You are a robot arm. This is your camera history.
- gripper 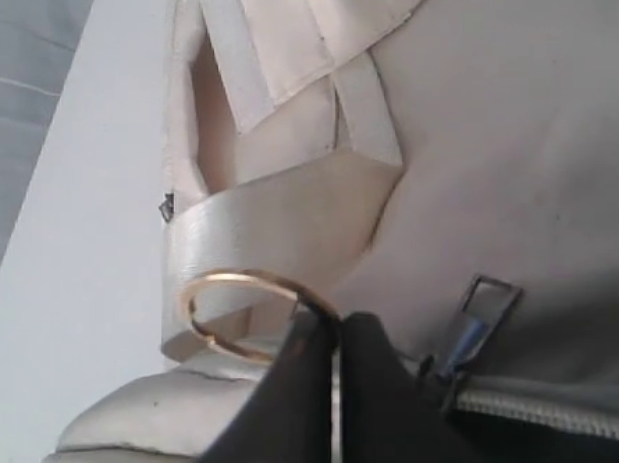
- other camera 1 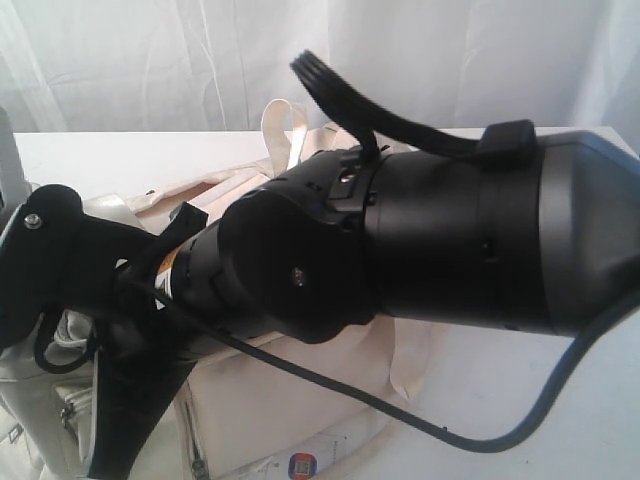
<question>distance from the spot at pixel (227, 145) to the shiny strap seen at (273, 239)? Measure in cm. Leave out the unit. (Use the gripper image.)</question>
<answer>11.1</answer>
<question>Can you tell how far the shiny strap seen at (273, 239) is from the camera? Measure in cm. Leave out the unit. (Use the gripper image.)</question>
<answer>23.2</answer>
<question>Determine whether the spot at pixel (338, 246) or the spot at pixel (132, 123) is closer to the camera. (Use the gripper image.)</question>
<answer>spot at pixel (338, 246)</answer>
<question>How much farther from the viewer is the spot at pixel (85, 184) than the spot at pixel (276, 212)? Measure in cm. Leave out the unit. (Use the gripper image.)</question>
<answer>33.4</answer>
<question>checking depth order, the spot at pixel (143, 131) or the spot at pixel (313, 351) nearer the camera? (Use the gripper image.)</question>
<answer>spot at pixel (313, 351)</answer>
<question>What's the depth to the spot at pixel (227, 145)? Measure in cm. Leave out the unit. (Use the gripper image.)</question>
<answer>33.0</answer>
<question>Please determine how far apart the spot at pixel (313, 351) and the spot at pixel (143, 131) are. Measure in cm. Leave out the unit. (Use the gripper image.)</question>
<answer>44.9</answer>
